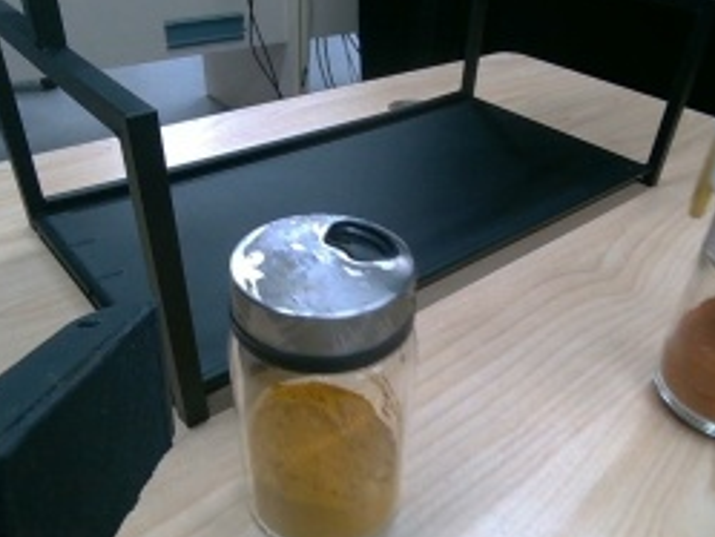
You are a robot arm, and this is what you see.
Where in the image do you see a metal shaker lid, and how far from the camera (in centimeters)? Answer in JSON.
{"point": [302, 297], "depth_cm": 17.9}
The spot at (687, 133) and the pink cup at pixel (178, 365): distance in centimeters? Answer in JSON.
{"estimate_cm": null}
